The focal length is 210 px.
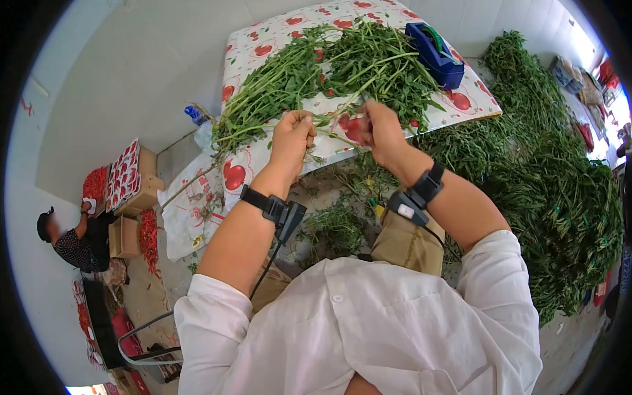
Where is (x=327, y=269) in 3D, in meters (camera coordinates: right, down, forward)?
(0.019, 0.117, 0.325)

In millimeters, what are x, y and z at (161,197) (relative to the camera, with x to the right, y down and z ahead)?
(-1026, -1, 1103)

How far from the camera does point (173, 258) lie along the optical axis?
0.974m

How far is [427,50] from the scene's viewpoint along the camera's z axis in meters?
0.375

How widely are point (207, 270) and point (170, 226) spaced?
3.566ft

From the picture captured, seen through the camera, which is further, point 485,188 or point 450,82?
point 485,188

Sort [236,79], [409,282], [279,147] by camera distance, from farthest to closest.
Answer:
[236,79] → [279,147] → [409,282]

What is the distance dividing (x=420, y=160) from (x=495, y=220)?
0.158m

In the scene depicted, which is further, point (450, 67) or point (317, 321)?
point (450, 67)

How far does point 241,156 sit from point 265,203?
0.763 ft

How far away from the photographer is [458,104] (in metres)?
0.402

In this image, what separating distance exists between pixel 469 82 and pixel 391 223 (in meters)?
0.480

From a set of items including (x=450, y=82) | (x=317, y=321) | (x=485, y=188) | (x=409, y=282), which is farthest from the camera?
(x=485, y=188)

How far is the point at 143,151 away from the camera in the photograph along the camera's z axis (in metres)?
1.148

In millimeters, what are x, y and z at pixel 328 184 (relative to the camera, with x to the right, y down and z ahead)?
(58, -59, 973)

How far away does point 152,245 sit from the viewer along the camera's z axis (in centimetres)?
104.6

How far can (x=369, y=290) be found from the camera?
23.2 centimetres

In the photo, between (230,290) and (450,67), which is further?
(450,67)

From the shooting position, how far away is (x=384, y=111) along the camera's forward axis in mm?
293

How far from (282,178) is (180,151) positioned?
4.632 feet

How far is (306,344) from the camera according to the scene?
0.568 feet

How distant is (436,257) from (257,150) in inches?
18.77

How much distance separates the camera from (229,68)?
59.0cm
